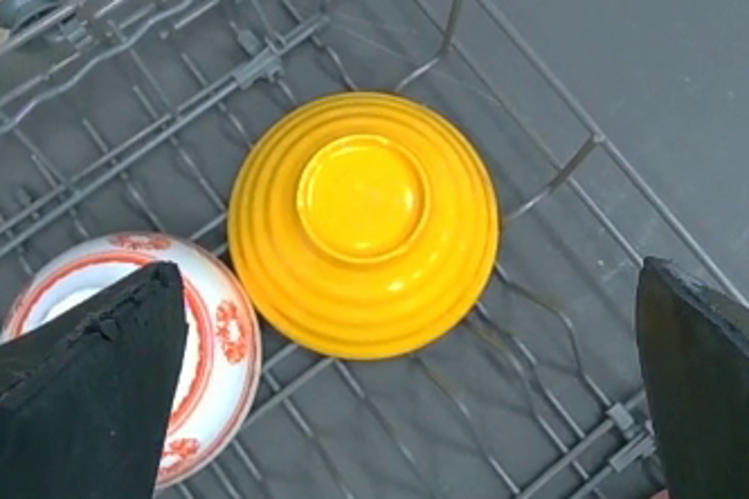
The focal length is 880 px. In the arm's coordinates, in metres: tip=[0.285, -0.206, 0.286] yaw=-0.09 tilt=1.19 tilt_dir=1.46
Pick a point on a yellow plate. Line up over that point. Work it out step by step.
Yellow plate: at (361, 203)
Going straight down, the gripper lands at: (394, 397)
Gap right in the image: about -0.015 m
Gap up in the image: about 0.075 m
Image right, in the arm's axes = (cos(yaw), sin(yaw)) = (cos(-0.09), sin(-0.09)) = (0.996, -0.090)
Image up, in the arm's axes = (-sin(yaw), cos(yaw)) = (0.090, 0.996)
Move = gap right * image right + gap up * image up = -0.015 * (0.996, -0.090) + 0.075 * (0.090, 0.996) = (-0.008, 0.076) m
Goal = tip + move = (0.285, -0.206) + (-0.008, 0.076) = (0.277, -0.130) m
Distance to move = sqrt((-0.008)^2 + 0.076^2) = 0.076 m
Lined up to begin with (within 0.02 m)? 0.076 >= 0.02, so no
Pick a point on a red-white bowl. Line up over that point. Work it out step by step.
Red-white bowl: at (217, 376)
Going straight down, the gripper lands at: (394, 397)
Gap right in the image: about -0.073 m
Gap up in the image: about 0.005 m
Image right, in the arm's axes = (cos(yaw), sin(yaw)) = (cos(-0.09), sin(-0.09)) = (0.996, -0.090)
Image up, in the arm's axes = (-sin(yaw), cos(yaw)) = (0.090, 0.996)
Move = gap right * image right + gap up * image up = -0.073 * (0.996, -0.090) + 0.005 * (0.090, 0.996) = (-0.072, 0.012) m
Goal = tip + move = (0.285, -0.206) + (-0.072, 0.012) = (0.213, -0.194) m
Distance to move = sqrt((-0.072)^2 + 0.012^2) = 0.073 m
Lined up to begin with (within 0.02 m)? 0.073 >= 0.02, so no
